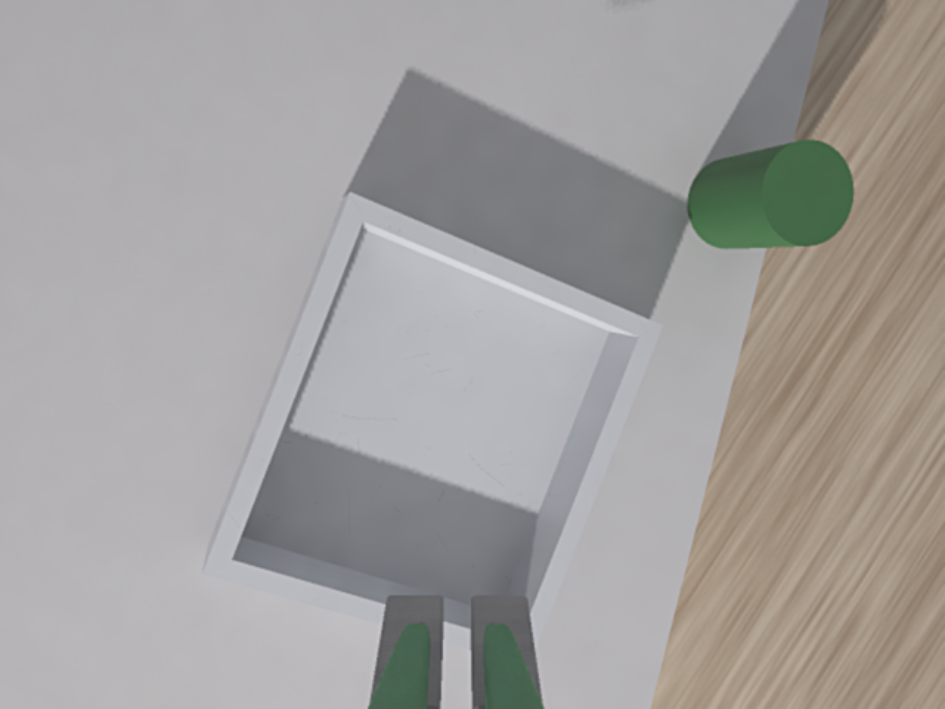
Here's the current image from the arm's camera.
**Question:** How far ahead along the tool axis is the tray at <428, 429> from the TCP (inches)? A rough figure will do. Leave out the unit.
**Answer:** 4

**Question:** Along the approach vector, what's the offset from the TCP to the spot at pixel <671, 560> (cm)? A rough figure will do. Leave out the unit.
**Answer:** 10

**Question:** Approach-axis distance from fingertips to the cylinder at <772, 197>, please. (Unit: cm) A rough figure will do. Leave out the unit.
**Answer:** 8

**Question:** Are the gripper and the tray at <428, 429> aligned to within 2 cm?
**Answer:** yes

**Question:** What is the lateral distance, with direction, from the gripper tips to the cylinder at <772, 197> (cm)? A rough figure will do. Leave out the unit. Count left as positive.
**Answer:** -8

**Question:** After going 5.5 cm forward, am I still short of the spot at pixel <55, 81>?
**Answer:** yes

